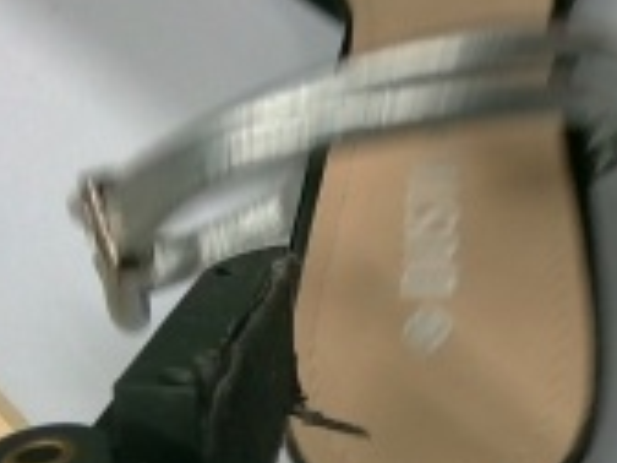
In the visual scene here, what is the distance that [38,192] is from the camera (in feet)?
0.721

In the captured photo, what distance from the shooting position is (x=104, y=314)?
20.0 centimetres

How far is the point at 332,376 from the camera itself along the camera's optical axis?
0.138m

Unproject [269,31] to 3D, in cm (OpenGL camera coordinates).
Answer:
(-0.9, 5.4, -22.1)

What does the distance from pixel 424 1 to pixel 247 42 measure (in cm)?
6.1

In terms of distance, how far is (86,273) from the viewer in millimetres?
206

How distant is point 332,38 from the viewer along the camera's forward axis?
21.4cm

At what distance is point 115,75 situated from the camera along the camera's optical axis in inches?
8.99

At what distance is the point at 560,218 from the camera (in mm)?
139

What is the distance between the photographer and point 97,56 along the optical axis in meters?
0.233

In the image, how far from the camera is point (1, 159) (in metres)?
0.227

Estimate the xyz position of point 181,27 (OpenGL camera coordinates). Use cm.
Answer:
(-3.3, 5.6, -22.9)

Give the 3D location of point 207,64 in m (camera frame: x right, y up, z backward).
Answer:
(-0.026, 0.045, -0.222)
